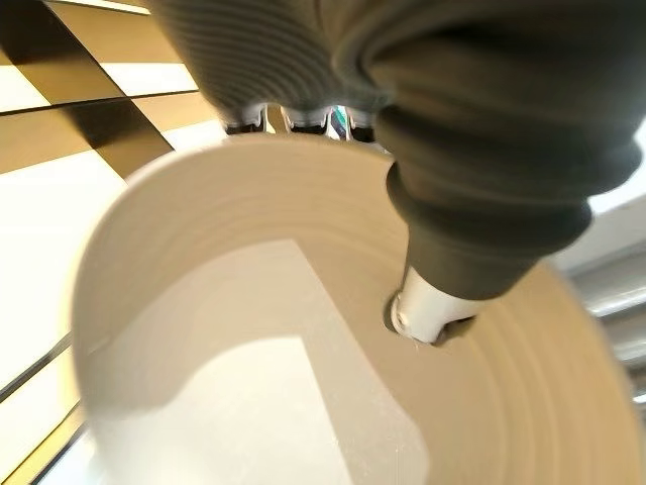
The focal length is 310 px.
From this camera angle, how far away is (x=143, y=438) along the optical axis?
0.343 ft

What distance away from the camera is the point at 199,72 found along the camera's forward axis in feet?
0.240

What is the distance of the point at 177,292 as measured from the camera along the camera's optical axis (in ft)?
0.471

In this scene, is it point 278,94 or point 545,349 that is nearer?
point 278,94

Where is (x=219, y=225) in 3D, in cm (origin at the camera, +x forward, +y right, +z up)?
(13.2, -4.6, 1.5)

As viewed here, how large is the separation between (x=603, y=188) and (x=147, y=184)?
110mm

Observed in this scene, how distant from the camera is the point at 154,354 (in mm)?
127

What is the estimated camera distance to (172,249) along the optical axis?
0.127 meters

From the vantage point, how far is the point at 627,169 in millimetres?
54

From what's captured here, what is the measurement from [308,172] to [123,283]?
70mm

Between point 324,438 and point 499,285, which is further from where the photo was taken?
point 324,438

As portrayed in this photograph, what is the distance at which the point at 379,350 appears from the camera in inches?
4.89

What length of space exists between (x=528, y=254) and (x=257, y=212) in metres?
0.094

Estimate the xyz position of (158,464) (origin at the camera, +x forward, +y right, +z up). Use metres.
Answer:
(0.103, -0.056, -0.066)

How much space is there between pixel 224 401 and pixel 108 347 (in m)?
0.054

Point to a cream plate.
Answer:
[253,353]

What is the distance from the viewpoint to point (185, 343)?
0.144 meters
